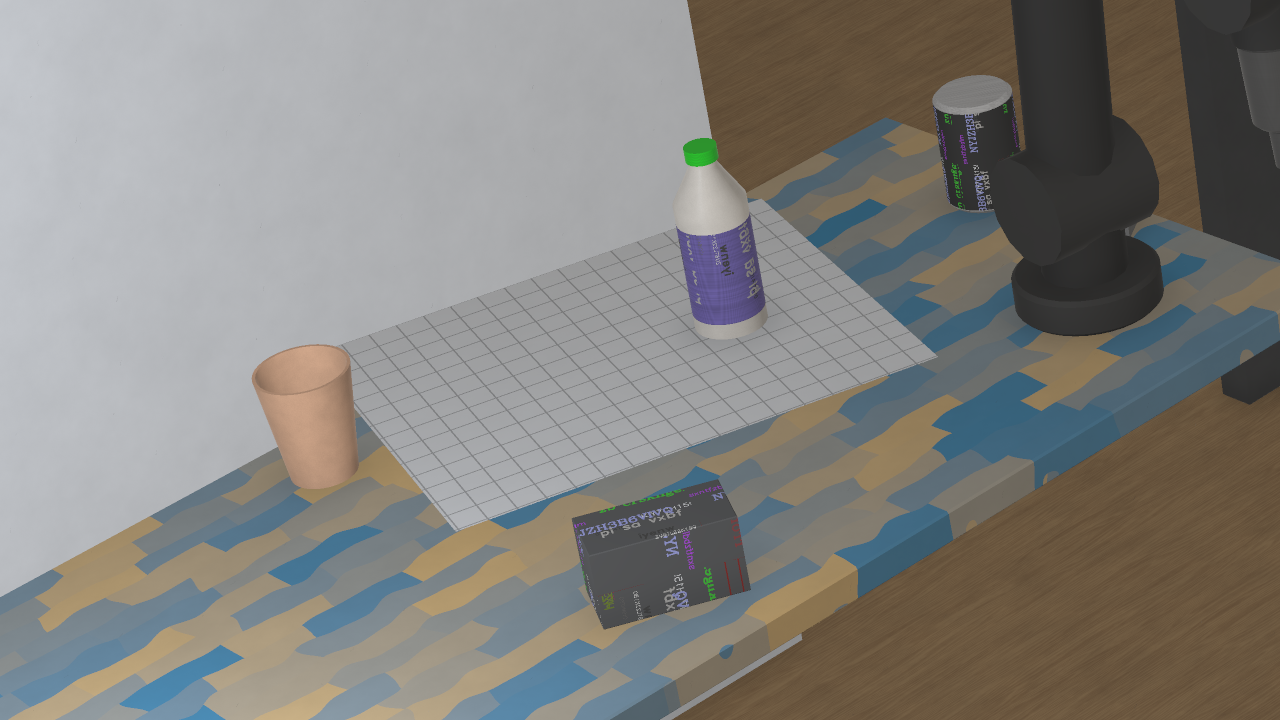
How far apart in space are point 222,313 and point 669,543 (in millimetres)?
831

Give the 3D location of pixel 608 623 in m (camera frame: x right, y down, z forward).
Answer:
(-0.026, 0.214, 3.666)

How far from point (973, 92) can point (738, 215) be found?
29.1 centimetres

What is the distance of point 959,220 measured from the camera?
4181 mm

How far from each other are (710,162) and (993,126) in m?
0.303

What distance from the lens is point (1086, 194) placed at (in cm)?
390.0

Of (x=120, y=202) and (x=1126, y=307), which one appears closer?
(x=1126, y=307)

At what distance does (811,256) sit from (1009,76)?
1.987m

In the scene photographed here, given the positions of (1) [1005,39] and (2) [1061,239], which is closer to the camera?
(2) [1061,239]

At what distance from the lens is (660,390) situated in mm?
3997

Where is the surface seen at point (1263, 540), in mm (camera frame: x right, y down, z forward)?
(689, 200, 4991)

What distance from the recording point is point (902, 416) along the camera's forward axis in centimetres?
388.6

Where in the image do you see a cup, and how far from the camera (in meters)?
(311, 412), 3.899 meters

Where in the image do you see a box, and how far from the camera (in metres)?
[661, 554], 3.648 metres

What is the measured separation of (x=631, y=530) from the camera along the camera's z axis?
3.657 meters

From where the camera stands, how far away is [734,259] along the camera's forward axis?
13.193 ft

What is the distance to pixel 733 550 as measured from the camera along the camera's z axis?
3.662 meters

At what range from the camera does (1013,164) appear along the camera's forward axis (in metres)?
3.914
